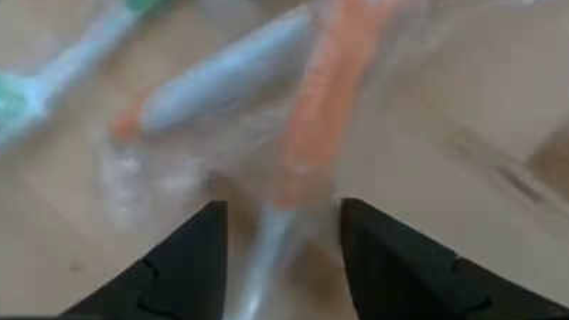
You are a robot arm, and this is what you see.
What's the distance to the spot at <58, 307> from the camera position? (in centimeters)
Depth: 13.5 cm.
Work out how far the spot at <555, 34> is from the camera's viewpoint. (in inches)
It's 3.7 in away.
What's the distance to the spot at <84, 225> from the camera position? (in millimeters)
Roughly 128 mm from the viewpoint.
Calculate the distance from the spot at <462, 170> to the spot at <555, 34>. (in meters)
They're about 0.032 m apart.
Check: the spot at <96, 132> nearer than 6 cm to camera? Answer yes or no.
No
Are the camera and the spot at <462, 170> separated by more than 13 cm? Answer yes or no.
No
